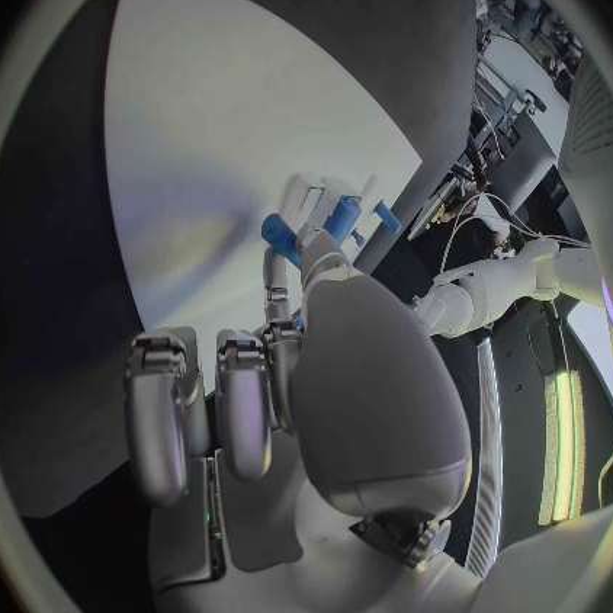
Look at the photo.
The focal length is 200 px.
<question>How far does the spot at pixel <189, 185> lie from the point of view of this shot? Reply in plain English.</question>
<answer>Around 7.8 cm.</answer>
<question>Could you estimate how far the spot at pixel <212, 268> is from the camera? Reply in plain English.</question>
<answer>Looks like 13.0 cm.</answer>
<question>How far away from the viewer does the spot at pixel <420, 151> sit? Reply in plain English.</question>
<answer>Close to 24.1 cm.</answer>
